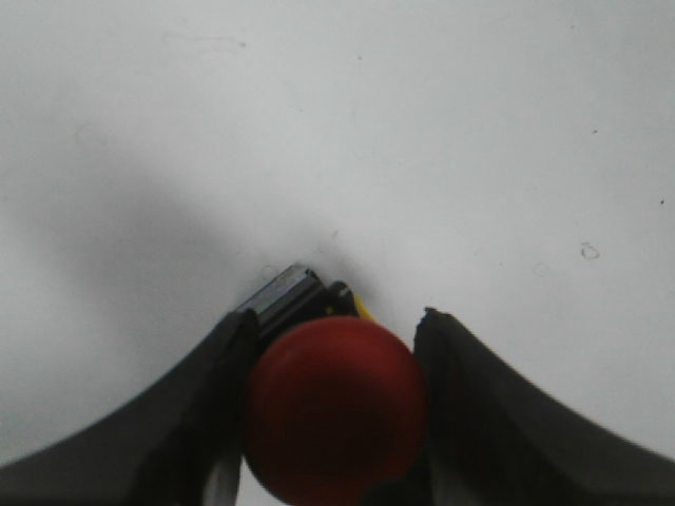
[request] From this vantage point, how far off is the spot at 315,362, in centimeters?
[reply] Approximately 10.3 cm.
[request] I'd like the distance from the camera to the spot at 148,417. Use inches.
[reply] The camera is 3.0 in from the spot at 148,417.
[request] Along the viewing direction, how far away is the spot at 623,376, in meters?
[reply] Close to 0.220 m.
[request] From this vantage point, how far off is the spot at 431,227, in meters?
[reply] Roughly 0.191 m.
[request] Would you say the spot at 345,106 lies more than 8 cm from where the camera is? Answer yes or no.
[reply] Yes
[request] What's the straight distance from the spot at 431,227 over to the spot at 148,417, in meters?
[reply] Approximately 0.134 m.
